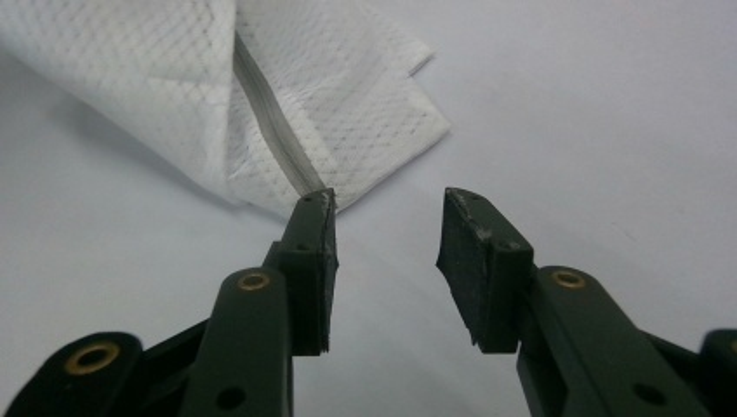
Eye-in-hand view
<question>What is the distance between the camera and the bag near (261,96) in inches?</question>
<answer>About 8 inches.</answer>
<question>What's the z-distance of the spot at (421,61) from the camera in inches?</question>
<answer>About 8 inches.</answer>
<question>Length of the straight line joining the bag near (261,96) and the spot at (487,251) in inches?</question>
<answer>About 7 inches.</answer>
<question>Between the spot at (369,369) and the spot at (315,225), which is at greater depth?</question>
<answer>The spot at (369,369).</answer>
